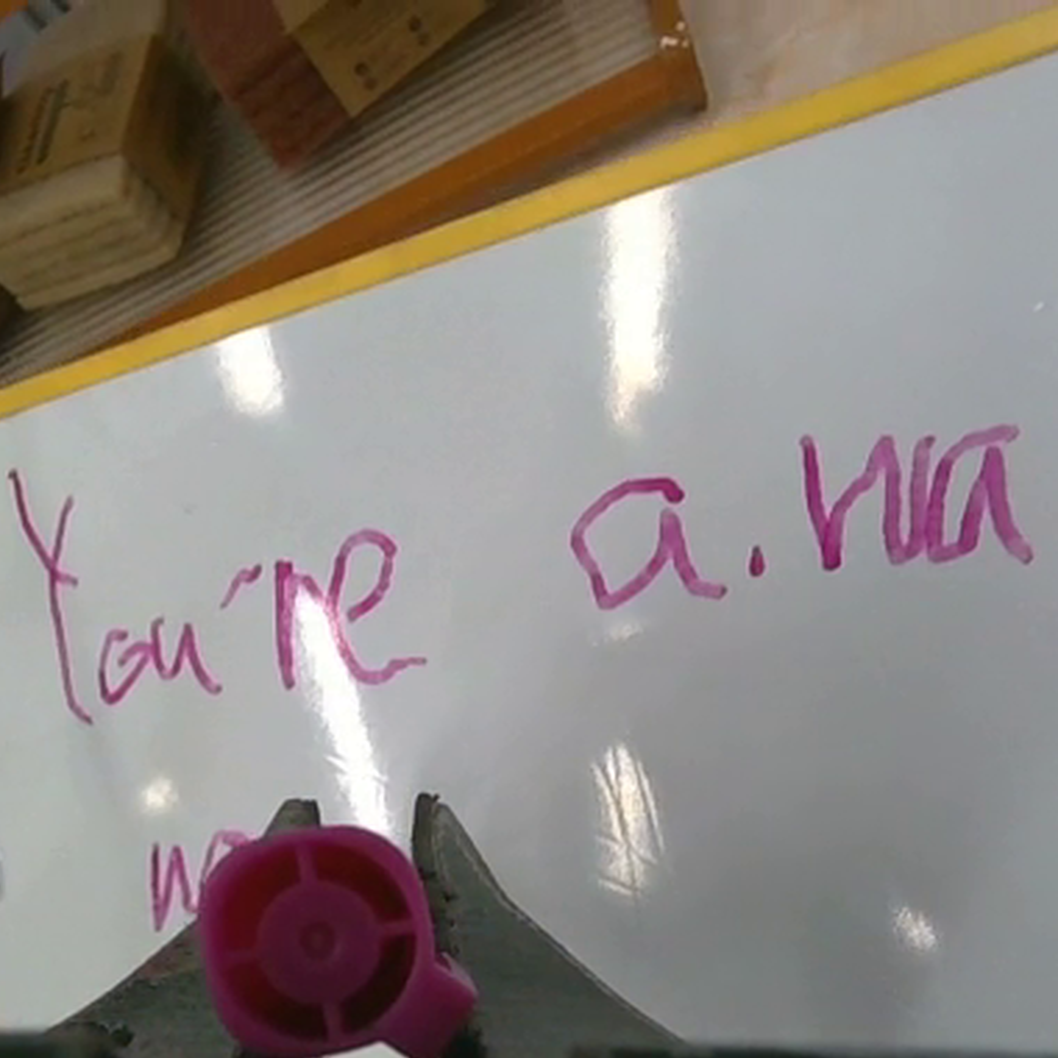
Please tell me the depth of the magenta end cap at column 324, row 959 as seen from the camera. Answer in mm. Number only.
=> 78
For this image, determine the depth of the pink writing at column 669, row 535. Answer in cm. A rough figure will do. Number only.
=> 18
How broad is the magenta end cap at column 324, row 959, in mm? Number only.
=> 16
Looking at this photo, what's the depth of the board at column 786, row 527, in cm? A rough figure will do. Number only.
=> 17
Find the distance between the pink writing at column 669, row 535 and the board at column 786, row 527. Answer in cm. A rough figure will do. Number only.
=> 2
